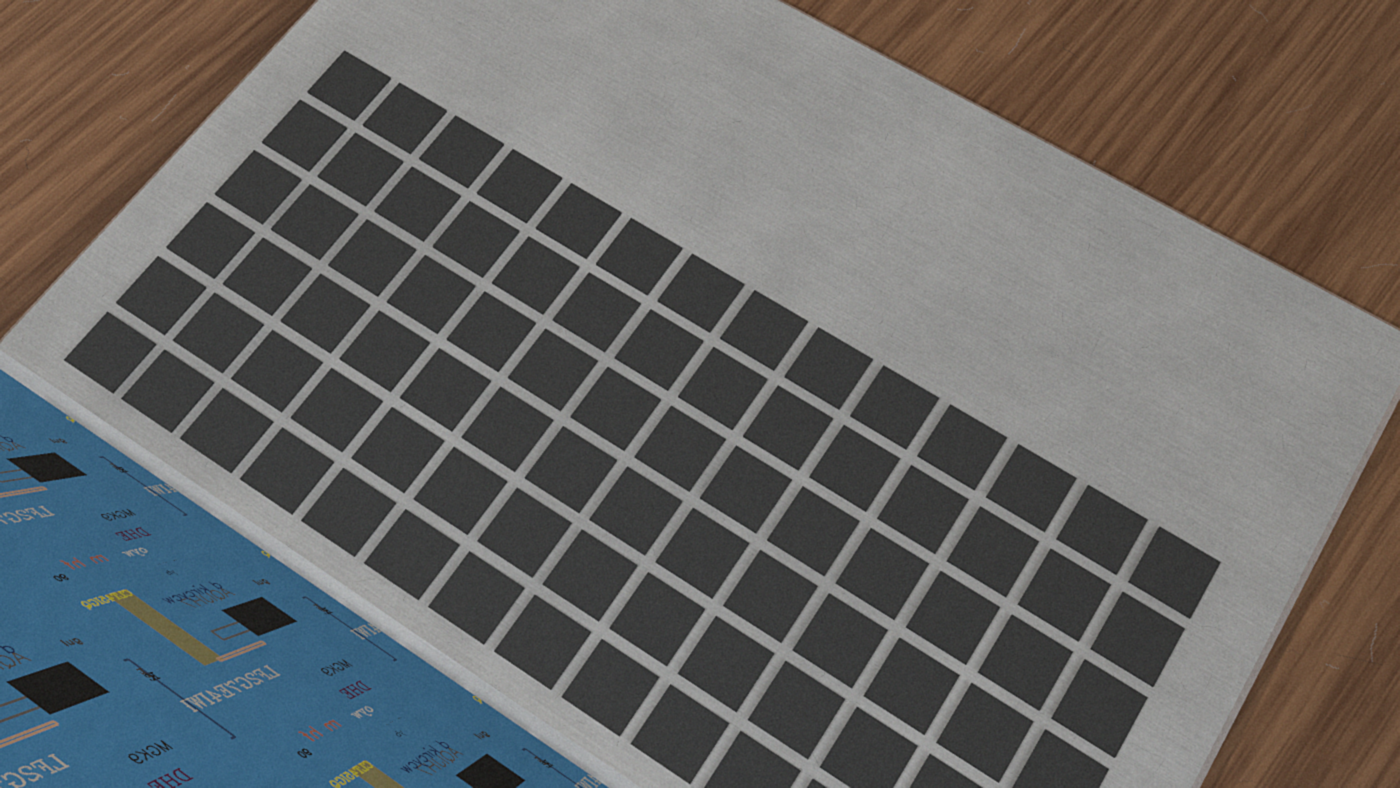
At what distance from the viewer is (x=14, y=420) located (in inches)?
13.13

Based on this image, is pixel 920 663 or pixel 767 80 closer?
pixel 920 663

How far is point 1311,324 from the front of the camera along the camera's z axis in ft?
1.21

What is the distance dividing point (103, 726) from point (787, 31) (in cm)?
25.4

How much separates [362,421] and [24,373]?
0.279ft

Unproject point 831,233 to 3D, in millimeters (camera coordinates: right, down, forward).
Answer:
(34, -42, 379)

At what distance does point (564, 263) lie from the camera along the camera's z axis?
0.38m

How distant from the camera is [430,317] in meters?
0.37

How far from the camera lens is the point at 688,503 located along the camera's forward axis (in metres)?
0.35

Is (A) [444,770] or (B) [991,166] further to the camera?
(B) [991,166]

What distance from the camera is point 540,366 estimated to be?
1.192ft

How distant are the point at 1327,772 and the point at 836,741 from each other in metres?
0.12

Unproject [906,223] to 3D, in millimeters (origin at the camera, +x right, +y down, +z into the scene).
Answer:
(54, -44, 380)

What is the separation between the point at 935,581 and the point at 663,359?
0.09 m

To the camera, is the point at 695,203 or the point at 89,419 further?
the point at 695,203

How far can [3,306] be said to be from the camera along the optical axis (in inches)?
15.13

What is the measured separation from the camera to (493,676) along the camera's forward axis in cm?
33.4

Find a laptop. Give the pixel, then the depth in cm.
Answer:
(652, 431), 35.7 cm
